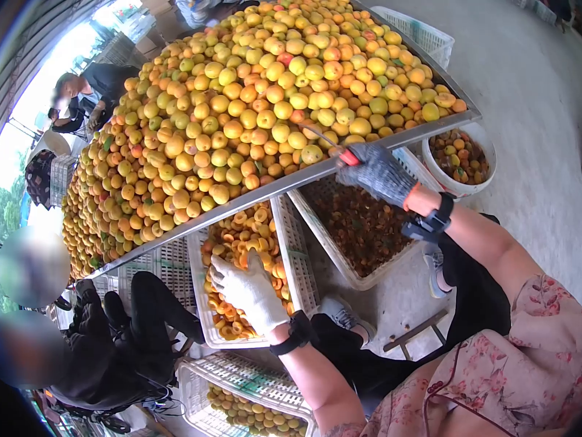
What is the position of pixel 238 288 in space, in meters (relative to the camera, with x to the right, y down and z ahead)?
(-0.083, 0.108, 0.331)

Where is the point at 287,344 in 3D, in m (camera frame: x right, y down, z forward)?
(-0.008, 0.191, 0.299)

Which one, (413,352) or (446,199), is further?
(413,352)

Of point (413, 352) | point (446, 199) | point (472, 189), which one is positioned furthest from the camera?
point (413, 352)

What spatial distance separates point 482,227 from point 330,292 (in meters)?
0.63

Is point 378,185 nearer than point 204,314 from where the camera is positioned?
Yes

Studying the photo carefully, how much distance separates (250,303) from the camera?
31.5 centimetres

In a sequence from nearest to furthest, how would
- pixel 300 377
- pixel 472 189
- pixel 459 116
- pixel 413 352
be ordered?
pixel 300 377
pixel 459 116
pixel 472 189
pixel 413 352

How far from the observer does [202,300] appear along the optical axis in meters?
0.67

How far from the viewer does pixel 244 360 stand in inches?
31.67

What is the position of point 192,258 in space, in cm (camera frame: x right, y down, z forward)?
(-33.4, 13.7, 69.5)

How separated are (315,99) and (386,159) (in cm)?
26.4

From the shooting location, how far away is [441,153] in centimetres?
57.6

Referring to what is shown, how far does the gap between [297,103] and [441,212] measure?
0.37m

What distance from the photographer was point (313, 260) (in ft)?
2.73

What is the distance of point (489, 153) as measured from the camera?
483mm

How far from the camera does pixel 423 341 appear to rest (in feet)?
2.05

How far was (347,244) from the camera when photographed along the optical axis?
30.14 inches

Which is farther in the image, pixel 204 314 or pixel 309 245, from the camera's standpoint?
pixel 309 245

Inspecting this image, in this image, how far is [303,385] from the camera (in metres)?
0.28

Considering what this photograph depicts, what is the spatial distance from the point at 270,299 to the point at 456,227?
28.9cm

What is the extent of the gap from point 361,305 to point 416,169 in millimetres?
517

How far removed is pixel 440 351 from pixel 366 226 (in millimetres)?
473
